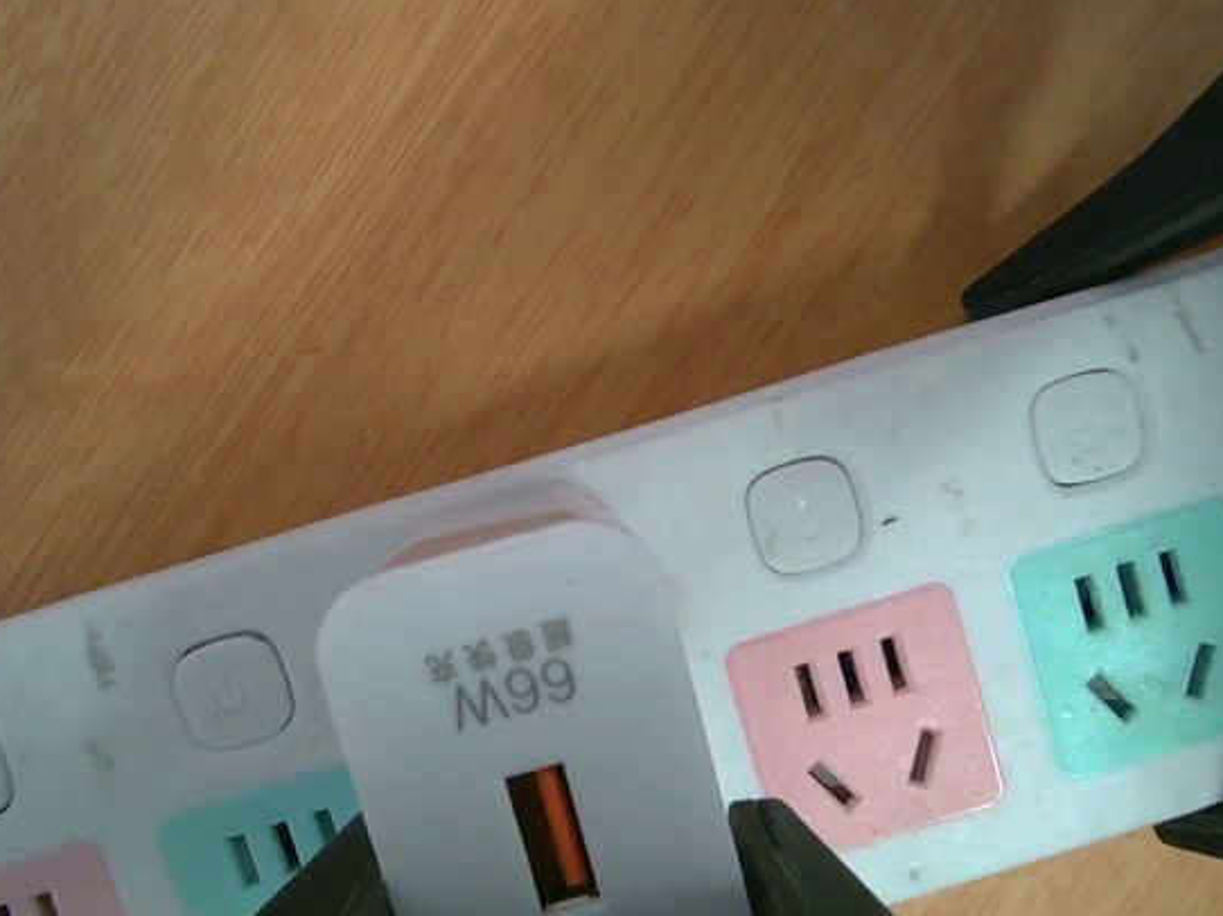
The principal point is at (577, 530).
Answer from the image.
(1) Find the white square button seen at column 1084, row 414 in the camera frame (x right, y up, z backward) and report its coordinates in m.
Solution: (0.071, 0.016, -0.122)
(2) Give the 3D coordinates of the white USB adapter relative to the camera origin, in m, with the axis convention x right, y up, z backward.
Solution: (-0.005, -0.013, -0.073)
(3) Estimate the camera-relative 3D coordinates of the long white power strip. Units: m. Axes: x right, y up, z backward.
Solution: (0.057, -0.005, -0.123)
